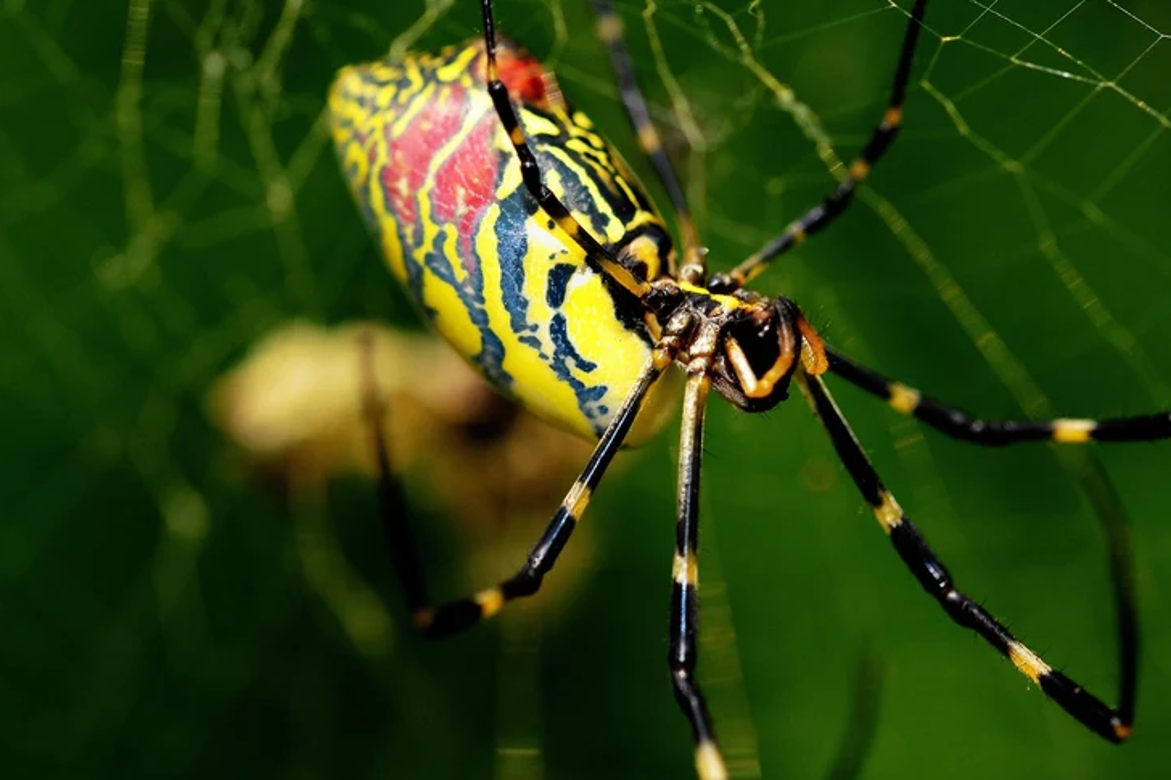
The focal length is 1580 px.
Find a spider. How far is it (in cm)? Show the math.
Location: (639, 317)
Endpoints: (348, 66), (1126, 738)
Size in pixels = sqrt((1126 - 348)^2 + (738 - 66)^2) = 1028 px
True size: about 4.6 cm
Distance = focal length * true size / size in pixels = 1580 * 4.6 / 1028 = 7.1 cm
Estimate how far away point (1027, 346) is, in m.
0.085
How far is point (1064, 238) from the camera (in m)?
0.084
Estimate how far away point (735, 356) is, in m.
0.075
